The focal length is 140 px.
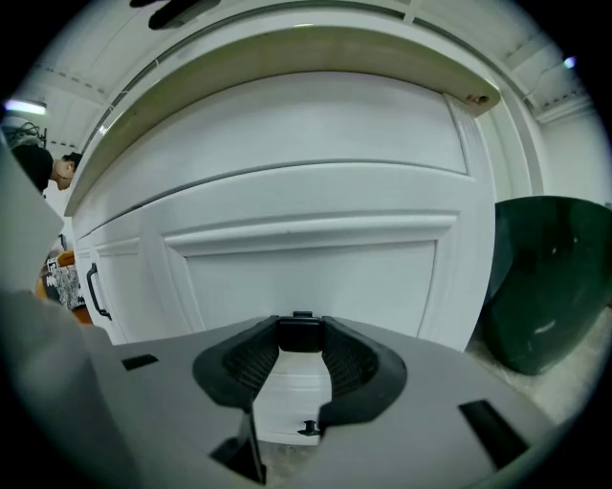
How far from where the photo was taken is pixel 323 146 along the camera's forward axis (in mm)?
82

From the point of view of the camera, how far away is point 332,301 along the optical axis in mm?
103

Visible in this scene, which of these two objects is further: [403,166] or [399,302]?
[399,302]

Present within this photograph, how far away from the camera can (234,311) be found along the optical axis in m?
0.11

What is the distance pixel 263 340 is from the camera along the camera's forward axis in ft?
0.28

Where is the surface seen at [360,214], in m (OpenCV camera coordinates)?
(0.036, -0.021, 0.087)

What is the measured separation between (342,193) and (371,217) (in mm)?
24

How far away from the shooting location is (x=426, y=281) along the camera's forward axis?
9.9 cm

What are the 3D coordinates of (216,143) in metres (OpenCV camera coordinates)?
(-0.066, -0.080, 0.086)

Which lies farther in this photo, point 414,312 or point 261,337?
point 414,312

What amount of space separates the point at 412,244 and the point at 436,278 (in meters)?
0.04

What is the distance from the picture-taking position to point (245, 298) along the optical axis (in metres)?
0.11

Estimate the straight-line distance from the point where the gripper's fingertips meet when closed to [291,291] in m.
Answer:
0.02

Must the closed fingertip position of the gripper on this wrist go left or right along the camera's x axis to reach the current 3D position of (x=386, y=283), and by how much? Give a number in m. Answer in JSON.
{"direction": "right", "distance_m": 0.070}

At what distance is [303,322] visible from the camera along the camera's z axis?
0.330ft

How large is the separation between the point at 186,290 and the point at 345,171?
162 millimetres

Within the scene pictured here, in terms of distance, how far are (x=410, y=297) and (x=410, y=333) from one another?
0.187 feet

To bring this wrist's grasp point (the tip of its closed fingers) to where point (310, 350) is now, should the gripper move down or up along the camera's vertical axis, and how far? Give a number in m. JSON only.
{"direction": "down", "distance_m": 0.030}

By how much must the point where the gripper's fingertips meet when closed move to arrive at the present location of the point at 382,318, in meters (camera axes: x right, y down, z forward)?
(0.074, 0.008, 0.002)

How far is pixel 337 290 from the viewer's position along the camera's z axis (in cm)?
10.2

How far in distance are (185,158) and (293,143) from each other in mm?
93

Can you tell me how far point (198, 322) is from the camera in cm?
11.4

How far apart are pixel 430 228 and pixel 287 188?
0.352ft

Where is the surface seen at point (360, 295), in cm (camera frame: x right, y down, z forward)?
(4.3, 3.6, 10.2)
